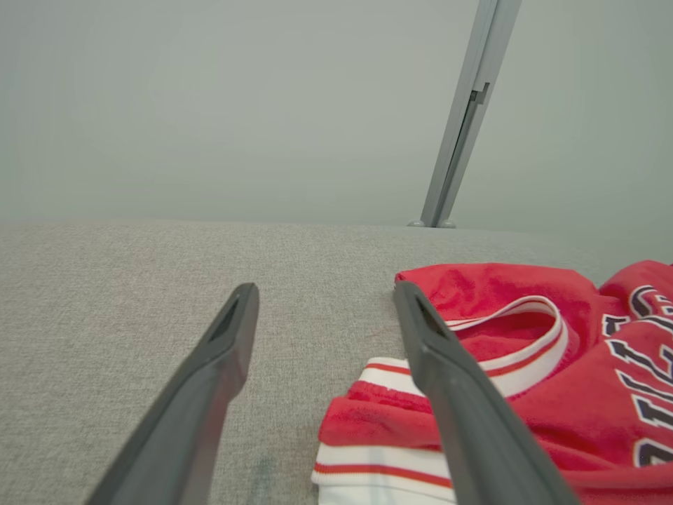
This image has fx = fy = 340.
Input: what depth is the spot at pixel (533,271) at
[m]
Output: ~0.242 m
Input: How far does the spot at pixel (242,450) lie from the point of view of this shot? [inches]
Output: ~6.1 in
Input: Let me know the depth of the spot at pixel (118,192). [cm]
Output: ~60.8 cm
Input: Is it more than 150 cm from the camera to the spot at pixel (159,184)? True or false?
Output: False
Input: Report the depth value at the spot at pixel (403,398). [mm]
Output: ~164 mm
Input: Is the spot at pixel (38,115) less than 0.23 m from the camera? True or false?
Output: False
